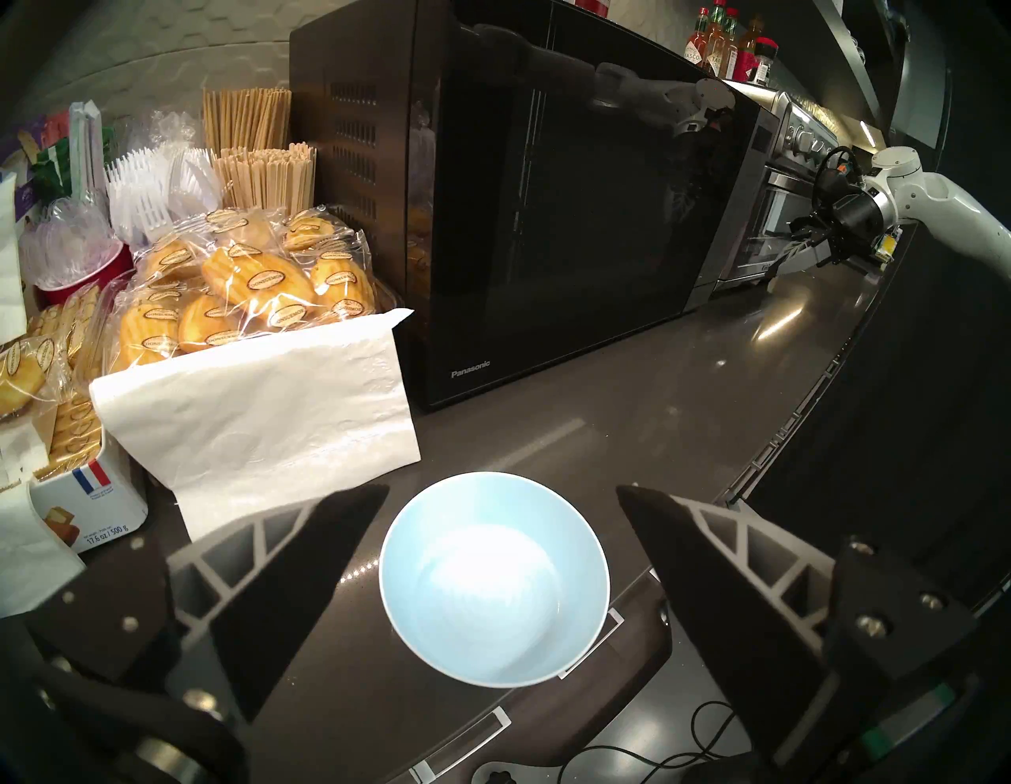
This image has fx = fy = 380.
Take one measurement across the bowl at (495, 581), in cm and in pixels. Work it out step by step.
True size ≈ 11.9 cm
Edge pixels: (386, 535), (602, 624)
Apparent size = √((602 − 386)² + (624 − 535)²) = 234 px
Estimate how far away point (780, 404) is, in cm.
43.3
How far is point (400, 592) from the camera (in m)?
0.20
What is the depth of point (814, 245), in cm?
43.1
